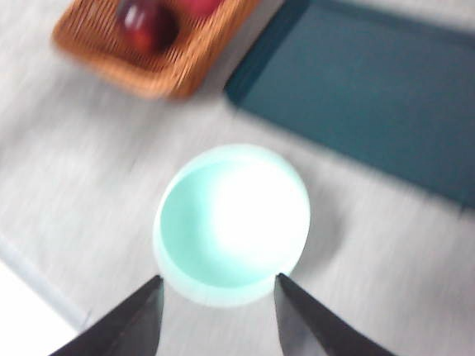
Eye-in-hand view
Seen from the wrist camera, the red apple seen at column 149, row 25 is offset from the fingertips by 7.2 centimeters left.
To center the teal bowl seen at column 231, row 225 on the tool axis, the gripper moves 1.2 centimeters right and 6.7 centimeters down.
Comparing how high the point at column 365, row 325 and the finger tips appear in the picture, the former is lower.
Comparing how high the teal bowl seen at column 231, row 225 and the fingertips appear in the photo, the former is higher.
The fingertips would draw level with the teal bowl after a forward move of 18.7 centimeters.
